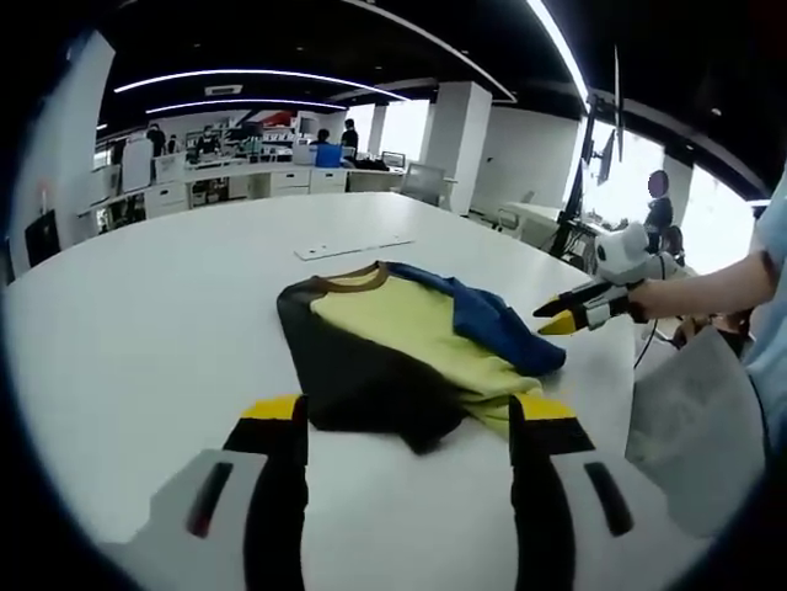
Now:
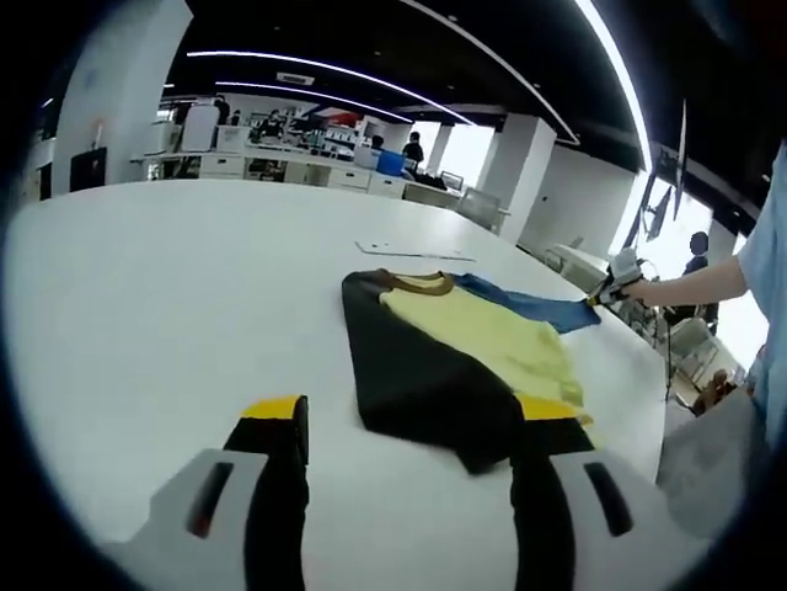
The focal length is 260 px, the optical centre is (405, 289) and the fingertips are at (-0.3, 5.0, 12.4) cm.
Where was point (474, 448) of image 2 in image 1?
[416, 431]
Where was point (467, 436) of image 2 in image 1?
[408, 420]
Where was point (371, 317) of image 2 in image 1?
[306, 325]
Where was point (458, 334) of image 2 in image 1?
[386, 328]
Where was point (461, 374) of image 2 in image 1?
[393, 367]
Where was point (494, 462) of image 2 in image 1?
[437, 440]
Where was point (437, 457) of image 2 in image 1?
[384, 444]
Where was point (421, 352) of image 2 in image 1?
[353, 351]
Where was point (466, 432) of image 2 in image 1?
[407, 417]
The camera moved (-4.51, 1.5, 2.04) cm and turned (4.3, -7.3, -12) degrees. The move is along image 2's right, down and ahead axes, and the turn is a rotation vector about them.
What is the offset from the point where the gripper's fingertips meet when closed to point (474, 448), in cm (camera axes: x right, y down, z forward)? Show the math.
Same point in image 1: (416, 431)
Lens distortion: too large to triangulate
Depth by eye: about 16.1 cm
Right of the camera: about 5.1 cm
Down from the camera: about 11.7 cm
Offset = (right, down, depth) - fingertips = (5.1, 11.7, 16.1) - (-0.3, 5.0, 12.4) = (5.4, 6.7, 3.7) cm
Between the fingers? no
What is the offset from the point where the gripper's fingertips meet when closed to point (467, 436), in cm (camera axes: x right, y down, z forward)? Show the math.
Same point in image 1: (408, 420)
Lens distortion: too large to triangulate
Depth by eye: about 16.6 cm
Right of the camera: about 4.6 cm
Down from the camera: about 10.8 cm
Offset = (right, down, depth) - fingertips = (4.6, 10.8, 16.6) - (-0.3, 5.0, 12.4) = (4.9, 5.8, 4.2) cm
Between the fingers? no
